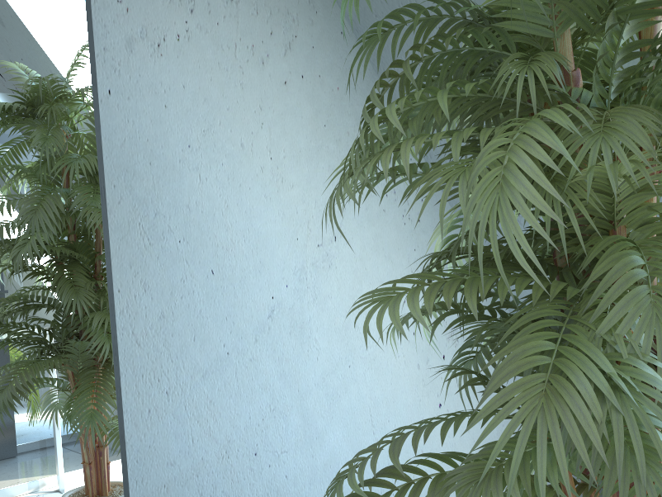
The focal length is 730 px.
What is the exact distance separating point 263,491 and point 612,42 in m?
1.46

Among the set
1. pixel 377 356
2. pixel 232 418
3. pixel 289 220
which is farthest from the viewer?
pixel 377 356

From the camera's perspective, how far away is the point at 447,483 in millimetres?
998

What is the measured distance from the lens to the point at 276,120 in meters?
2.14

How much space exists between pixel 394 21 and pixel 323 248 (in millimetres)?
723

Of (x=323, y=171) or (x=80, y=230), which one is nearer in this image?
(x=80, y=230)

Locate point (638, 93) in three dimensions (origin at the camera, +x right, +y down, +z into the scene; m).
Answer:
(0.46, -0.23, 1.13)

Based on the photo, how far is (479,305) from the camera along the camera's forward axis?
55.0 inches

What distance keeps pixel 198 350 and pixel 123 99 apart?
2.20 feet

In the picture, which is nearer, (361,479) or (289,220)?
(361,479)

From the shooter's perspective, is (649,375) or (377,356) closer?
(649,375)

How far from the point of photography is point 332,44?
2.31 metres

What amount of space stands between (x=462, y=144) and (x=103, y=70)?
118 cm

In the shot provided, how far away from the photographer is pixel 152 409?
1808mm

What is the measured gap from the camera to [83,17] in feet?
5.84

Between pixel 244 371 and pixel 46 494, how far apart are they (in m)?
0.60

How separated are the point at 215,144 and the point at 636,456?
145cm

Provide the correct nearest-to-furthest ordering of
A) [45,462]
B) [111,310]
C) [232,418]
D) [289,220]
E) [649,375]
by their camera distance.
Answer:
[649,375] → [45,462] → [111,310] → [232,418] → [289,220]

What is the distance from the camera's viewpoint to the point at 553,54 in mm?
1093

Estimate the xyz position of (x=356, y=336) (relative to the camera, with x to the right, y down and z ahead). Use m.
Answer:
(0.08, 0.28, 2.29)

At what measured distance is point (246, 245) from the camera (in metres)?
2.04

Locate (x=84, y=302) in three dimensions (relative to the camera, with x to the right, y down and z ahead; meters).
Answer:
(-0.59, 0.13, 1.73)

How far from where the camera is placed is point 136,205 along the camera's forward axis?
1822 millimetres
